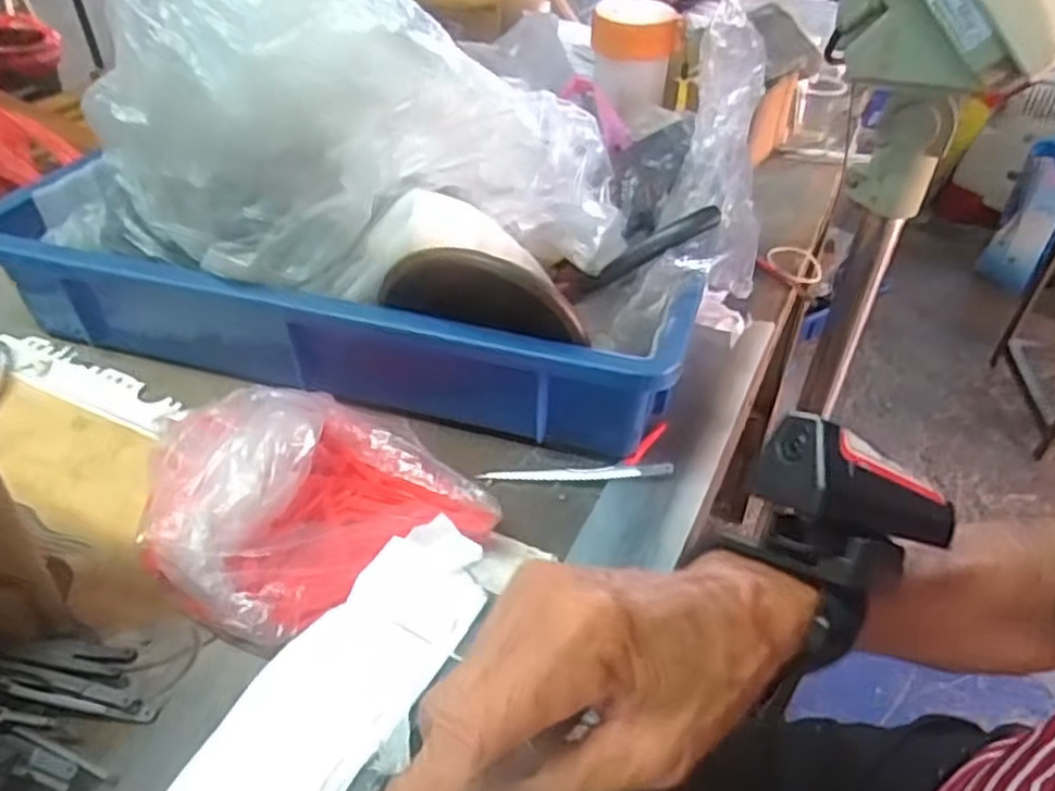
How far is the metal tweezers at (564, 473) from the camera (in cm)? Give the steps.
Opposite edges: (480, 480), (673, 470)
True size across the line of sight ~ 10.8 cm
Size in the image = sqrt((673 - 480)**2 + (480 - 470)**2) = 193 px
Focal length ~ 790 px
Depth = focal length * true size / size in the image = 790 * 10.8 / 193 = 44.2 cm
